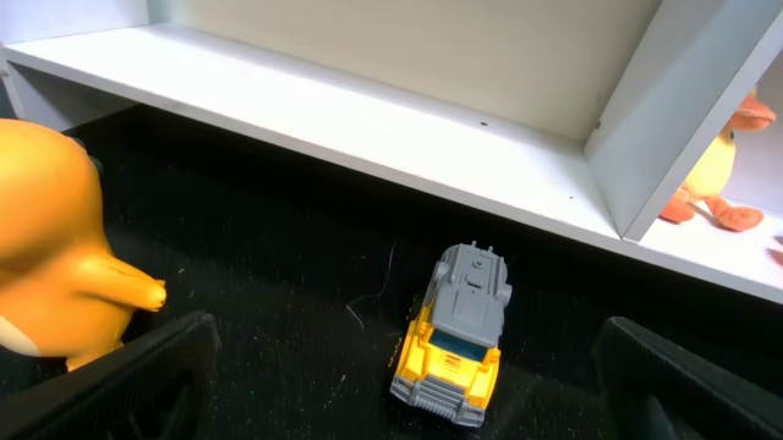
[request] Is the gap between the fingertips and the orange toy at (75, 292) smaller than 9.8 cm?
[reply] Nope
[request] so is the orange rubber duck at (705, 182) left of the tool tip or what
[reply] Nope
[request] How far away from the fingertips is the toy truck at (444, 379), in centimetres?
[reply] 14.3
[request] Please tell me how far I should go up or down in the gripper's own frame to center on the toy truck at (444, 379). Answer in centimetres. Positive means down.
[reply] 10.6
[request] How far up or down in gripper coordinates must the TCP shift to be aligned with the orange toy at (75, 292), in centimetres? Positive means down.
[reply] 4.1
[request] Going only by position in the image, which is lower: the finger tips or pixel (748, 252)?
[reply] The finger tips
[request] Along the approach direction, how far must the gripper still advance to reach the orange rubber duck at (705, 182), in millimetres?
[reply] 250
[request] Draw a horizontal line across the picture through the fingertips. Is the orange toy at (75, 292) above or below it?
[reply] Above
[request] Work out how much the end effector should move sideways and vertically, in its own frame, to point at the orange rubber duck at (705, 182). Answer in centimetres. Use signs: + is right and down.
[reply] (25.0, 4.2)
